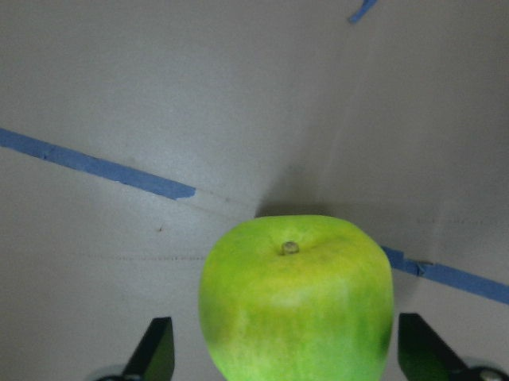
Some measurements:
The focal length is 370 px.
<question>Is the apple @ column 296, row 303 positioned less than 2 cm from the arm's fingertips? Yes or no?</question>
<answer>no</answer>
